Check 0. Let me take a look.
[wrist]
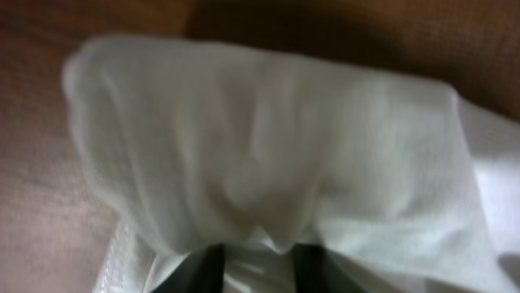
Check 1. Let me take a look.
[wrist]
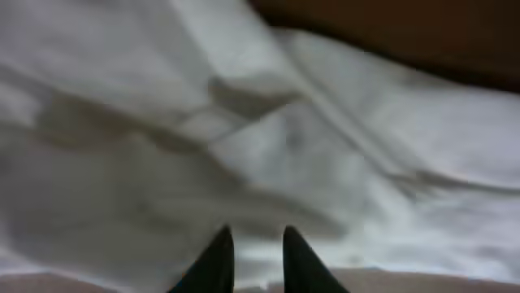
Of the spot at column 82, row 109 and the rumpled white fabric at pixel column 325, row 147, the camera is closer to the spot at column 82, row 109.
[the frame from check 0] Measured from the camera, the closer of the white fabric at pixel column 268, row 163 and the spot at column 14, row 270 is the white fabric at pixel column 268, row 163.
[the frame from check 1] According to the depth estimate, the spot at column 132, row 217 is 14.9 cm from the camera.
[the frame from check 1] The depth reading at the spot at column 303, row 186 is 16.2 cm.
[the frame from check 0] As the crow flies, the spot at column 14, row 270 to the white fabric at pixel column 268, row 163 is 12.7 cm.
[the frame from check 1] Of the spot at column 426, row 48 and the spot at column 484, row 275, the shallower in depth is the spot at column 426, row 48.
